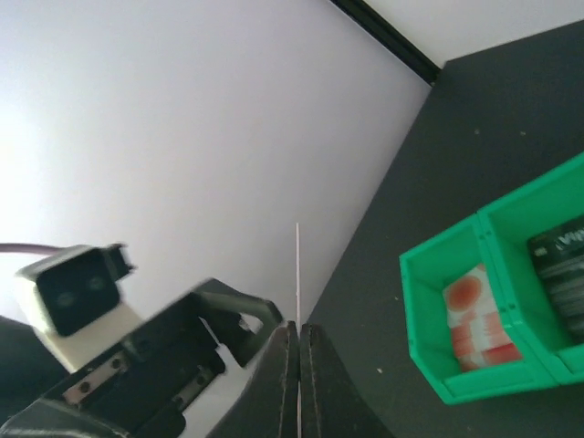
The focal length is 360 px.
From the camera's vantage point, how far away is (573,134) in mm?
443

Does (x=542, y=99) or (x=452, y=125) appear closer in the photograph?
(x=542, y=99)

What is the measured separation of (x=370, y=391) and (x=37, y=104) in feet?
2.34

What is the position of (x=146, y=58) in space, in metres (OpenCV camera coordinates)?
(-0.255, -0.290, 0.635)

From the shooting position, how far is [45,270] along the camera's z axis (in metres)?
0.19

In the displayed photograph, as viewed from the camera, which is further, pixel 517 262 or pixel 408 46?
pixel 408 46

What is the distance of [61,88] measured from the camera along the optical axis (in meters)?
0.60

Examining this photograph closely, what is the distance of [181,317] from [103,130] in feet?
1.72

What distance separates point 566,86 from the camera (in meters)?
0.48

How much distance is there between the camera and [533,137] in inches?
19.30

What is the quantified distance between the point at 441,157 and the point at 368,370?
387 millimetres

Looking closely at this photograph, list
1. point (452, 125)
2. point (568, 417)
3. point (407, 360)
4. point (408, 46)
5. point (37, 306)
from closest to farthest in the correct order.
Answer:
1. point (37, 306)
2. point (568, 417)
3. point (407, 360)
4. point (452, 125)
5. point (408, 46)

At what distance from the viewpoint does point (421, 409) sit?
454 millimetres

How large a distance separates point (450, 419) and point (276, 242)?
466mm

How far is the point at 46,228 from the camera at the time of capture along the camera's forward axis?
63.6 centimetres

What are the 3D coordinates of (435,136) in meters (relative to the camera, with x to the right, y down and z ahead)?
(0.281, -0.160, 0.678)

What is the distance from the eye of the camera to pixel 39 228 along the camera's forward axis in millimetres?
633
